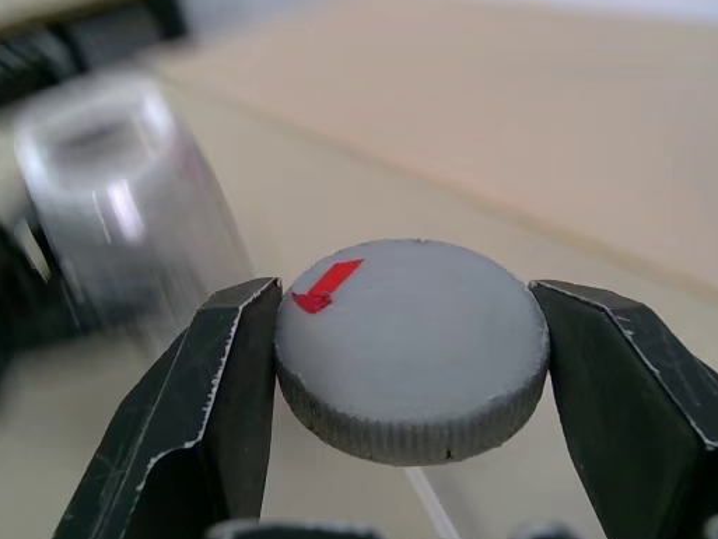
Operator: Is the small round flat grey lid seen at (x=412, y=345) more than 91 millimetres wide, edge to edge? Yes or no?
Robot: no
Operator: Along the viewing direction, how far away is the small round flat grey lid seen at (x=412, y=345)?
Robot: 8.9 centimetres
